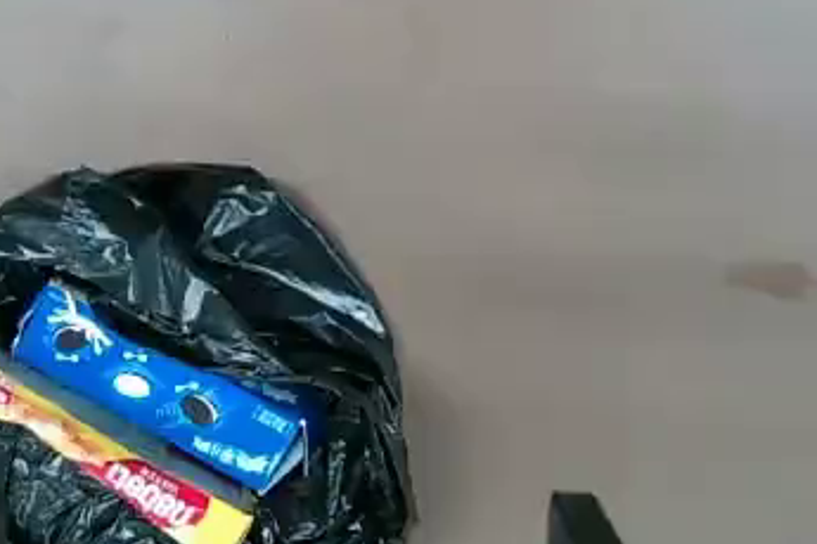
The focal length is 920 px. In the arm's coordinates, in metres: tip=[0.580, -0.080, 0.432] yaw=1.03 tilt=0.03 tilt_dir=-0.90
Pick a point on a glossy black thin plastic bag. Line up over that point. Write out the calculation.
Glossy black thin plastic bag: pixel (209, 266)
Going straight down, the gripper lands at: (337, 181)
Error right in the picture ≈ -0.073 m
Error up in the picture ≈ -0.042 m
Picture right, in the arm's axes = (cos(yaw), sin(yaw)) = (cos(1.03), sin(1.03)) = (0.515, 0.857)
Picture up, in the arm's axes = (-sin(yaw), cos(yaw)) = (-0.857, 0.515)
Move = error right * picture right + error up * picture up = -0.073 * (0.515, 0.857) + (-0.042) * (-0.857, 0.515) = (-0.002, -0.084) m
New position = tip + move = (0.580, -0.080) + (-0.002, -0.084) = (0.578, -0.164) m
Distance to move = sqrt((-0.002)^2 + (-0.084)^2) = 0.084 m
Lined up before the move (within 0.02 m)? 0.084 >= 0.02, so no
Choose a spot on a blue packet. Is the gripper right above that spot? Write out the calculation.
Blue packet: pixel (209, 415)
Going straight down, the gripper lands at: (337, 181)
Error right in the picture ≈ -0.075 m
Error up in the picture ≈ -0.134 m
Picture right, in the arm's axes = (cos(yaw), sin(yaw)) = (cos(1.03), sin(1.03)) = (0.515, 0.857)
Picture up, in the arm's axes = (-sin(yaw), cos(yaw)) = (-0.857, 0.515)
Move = error right * picture right + error up * picture up = -0.075 * (0.515, 0.857) + (-0.134) * (-0.857, 0.515) = (0.076, -0.133) m
New position = tip + move = (0.580, -0.080) + (0.076, -0.133) = (0.656, -0.213) m
Distance to move = sqrt(0.076^2 + (-0.133)^2) = 0.153 m
Lined up (within 0.02 m)? 0.153 >= 0.02, so no
